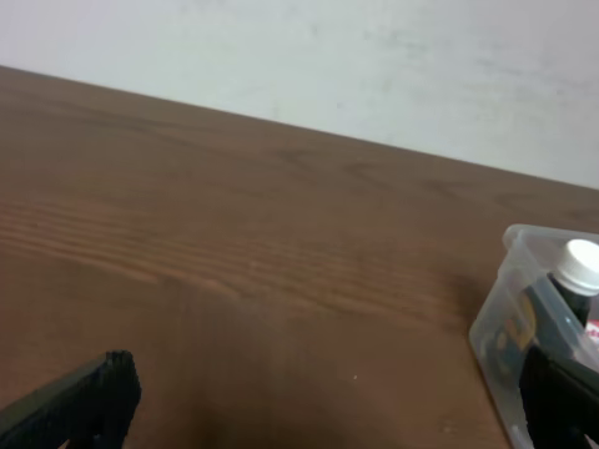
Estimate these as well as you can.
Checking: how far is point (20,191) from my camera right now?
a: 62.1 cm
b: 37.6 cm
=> b
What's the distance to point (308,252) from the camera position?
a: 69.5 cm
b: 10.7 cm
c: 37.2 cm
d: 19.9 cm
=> c
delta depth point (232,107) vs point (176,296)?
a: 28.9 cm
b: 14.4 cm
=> a
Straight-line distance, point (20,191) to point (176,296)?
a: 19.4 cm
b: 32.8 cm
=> a
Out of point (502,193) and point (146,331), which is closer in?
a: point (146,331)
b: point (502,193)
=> a
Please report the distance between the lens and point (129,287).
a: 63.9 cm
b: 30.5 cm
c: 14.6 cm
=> b
